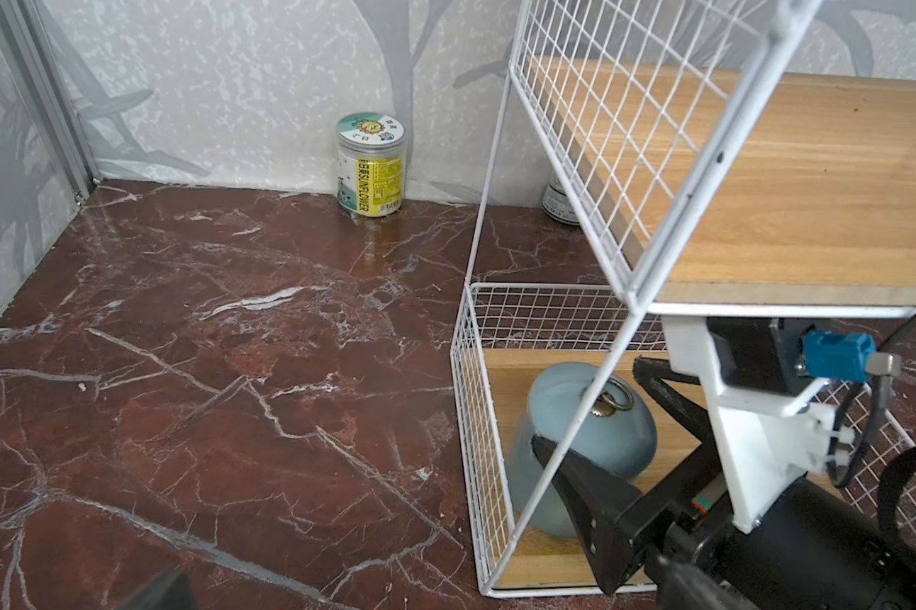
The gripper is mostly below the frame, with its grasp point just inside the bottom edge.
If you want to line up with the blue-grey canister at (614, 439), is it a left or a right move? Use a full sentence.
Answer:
To bring the tool in line with the blue-grey canister at (614, 439), nudge it right.
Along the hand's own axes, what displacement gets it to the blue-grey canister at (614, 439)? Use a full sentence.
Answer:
The gripper should go 11.1 cm right, 9.4 cm down and 15.8 cm forward.
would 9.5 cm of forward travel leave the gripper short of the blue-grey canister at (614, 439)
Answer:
Yes
